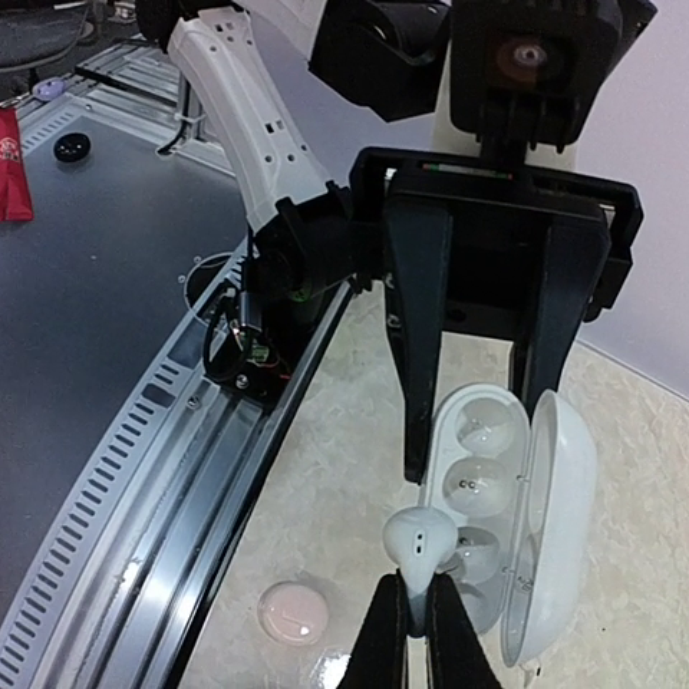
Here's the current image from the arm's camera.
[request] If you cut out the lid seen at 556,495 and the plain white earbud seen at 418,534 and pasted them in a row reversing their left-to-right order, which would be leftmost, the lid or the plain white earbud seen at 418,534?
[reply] the lid
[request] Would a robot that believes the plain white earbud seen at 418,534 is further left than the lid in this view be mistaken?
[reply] no
